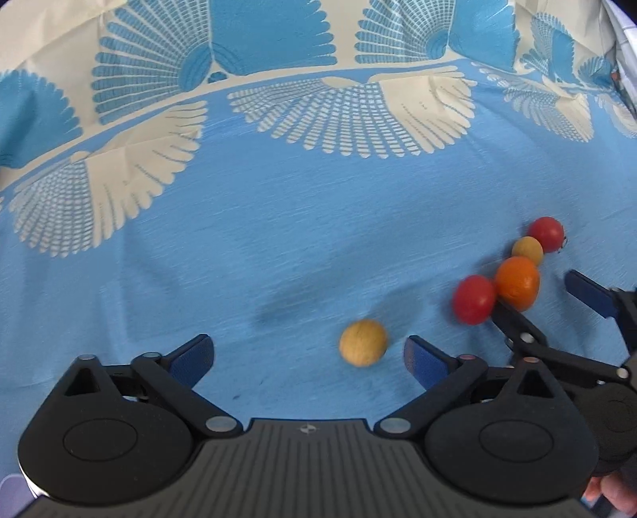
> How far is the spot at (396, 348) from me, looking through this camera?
About 16.0 cm
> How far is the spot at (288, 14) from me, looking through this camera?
About 21.9 cm
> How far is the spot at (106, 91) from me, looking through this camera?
About 21.0 cm
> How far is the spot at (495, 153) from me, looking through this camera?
About 21.8 cm
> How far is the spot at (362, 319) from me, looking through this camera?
About 15.7 cm
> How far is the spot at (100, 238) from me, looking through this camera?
About 19.7 cm
